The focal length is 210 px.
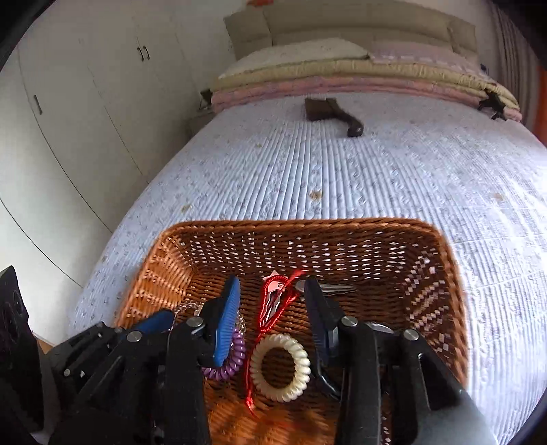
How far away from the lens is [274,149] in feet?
1.407

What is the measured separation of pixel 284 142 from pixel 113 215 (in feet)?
3.407

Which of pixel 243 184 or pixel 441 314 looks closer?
pixel 441 314

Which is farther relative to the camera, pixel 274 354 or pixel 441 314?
pixel 274 354

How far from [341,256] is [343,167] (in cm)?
20.8

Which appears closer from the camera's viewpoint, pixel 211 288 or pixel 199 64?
pixel 211 288

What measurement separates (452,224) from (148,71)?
1728 millimetres

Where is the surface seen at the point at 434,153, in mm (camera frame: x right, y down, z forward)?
(323, -151, 311)

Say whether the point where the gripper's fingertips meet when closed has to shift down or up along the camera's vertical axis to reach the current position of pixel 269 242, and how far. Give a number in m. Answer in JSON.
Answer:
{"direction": "up", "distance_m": 0.023}

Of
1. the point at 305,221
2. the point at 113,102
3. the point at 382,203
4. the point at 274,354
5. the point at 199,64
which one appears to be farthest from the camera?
the point at 199,64

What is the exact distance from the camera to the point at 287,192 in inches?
12.46

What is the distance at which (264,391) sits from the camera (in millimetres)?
123

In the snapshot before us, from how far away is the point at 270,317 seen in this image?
17.5 centimetres

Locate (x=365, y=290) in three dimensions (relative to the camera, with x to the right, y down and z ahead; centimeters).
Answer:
(8.7, 5.8, 17.9)

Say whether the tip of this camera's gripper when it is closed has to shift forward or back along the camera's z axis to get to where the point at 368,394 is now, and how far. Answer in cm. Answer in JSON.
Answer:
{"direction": "back", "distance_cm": 8.6}

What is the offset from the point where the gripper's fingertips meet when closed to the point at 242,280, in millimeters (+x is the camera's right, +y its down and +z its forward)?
(-34, 19, 88)

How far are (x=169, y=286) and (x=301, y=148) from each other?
1.136 ft

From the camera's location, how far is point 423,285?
138 millimetres

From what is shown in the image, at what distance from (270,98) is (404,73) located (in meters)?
0.614

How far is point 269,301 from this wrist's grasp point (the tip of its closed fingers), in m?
0.060

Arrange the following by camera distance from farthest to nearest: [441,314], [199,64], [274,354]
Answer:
1. [199,64]
2. [274,354]
3. [441,314]

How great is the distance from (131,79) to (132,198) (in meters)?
0.797

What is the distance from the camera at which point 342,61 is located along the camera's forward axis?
2.095ft

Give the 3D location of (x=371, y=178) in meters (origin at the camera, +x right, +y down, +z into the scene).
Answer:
(0.153, -0.078, 0.296)

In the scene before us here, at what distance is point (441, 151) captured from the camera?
31.2 cm

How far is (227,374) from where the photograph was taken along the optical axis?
0.143 metres

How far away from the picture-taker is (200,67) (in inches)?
51.87
